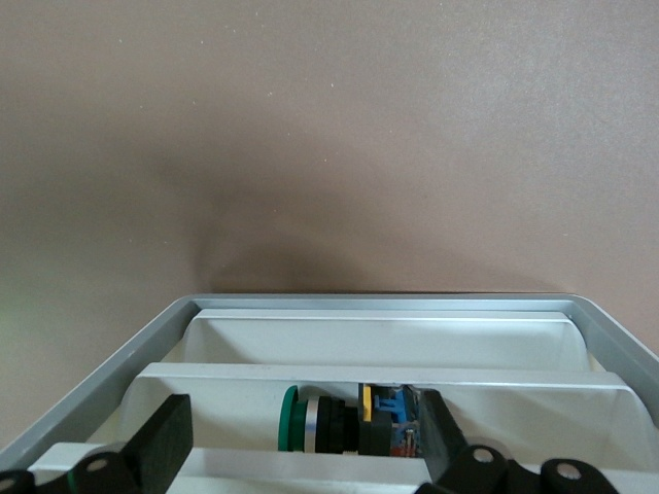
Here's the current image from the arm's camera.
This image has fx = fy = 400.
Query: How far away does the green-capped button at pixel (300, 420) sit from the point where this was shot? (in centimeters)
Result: 18.7 centimeters.
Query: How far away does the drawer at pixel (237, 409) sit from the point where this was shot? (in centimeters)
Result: 21.1 centimeters.
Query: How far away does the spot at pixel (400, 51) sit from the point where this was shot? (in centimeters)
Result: 23.1 centimeters.
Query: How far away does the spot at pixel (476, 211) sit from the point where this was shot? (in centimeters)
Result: 25.3 centimeters.
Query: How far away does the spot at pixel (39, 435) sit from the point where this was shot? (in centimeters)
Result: 16.6 centimeters.
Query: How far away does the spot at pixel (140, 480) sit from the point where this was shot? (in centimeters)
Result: 11.1 centimeters.
